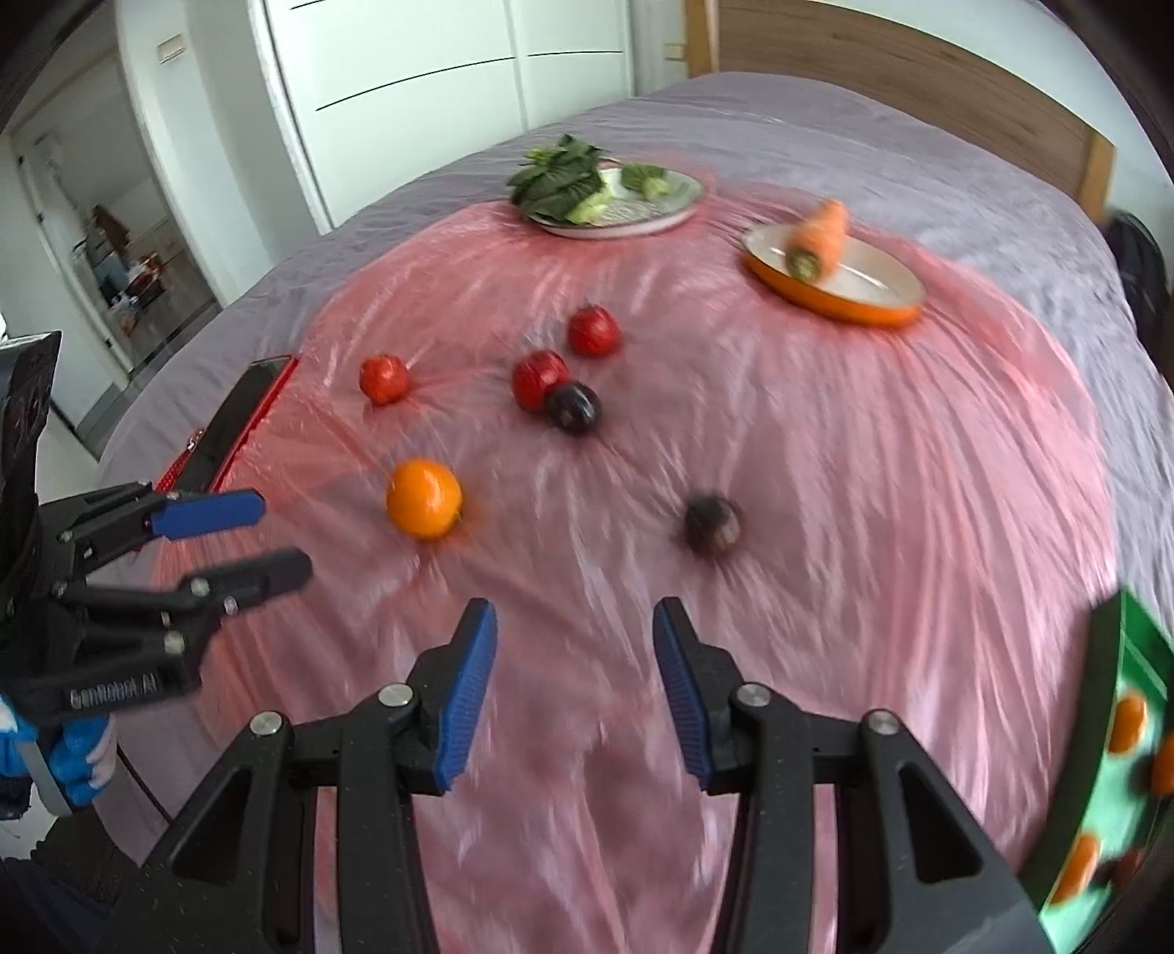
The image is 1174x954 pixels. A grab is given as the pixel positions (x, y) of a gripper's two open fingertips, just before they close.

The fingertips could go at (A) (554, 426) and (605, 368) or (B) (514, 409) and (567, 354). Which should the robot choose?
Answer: B

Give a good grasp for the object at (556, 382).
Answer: [[511, 413], [575, 353]]

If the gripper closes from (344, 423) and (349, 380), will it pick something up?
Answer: No

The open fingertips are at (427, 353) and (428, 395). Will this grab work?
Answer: No

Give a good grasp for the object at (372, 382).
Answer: [[348, 396], [429, 376]]

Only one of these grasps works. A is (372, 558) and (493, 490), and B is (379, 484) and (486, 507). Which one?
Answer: B

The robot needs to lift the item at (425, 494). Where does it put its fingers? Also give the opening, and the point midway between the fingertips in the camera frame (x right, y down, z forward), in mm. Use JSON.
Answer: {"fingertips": [[371, 496], [489, 500]], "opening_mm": 70, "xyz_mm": [-74, 3, 217]}

